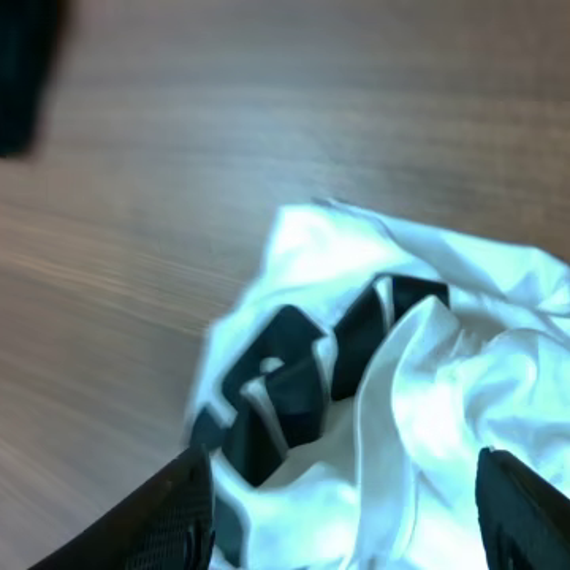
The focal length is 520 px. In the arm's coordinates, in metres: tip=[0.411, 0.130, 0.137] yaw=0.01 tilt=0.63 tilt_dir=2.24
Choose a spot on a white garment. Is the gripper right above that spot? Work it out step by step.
White garment: pixel (485, 379)
Going straight down, the gripper lands at: (448, 408)
Offset right in the picture ≈ 0.010 m
Offset up in the picture ≈ 0.009 m
Picture right, in the arm's axes = (cos(yaw), sin(yaw)) = (cos(0.01), sin(0.01)) = (1.000, 0.010)
Picture up, in the arm's axes = (-sin(yaw), cos(yaw)) = (-0.010, 1.000)
Move = offset right × picture right + offset up × picture up = 0.010 × (1.000, 0.010) + 0.009 × (-0.010, 1.000) = (0.010, 0.009) m
Target = tip + move = (0.411, 0.130) + (0.010, 0.009) = (0.421, 0.139) m
Length of the move = √(0.010² + 0.009²) = 0.013 m
Lined up (within 0.02 m)? 0.013 < 0.02, so yes
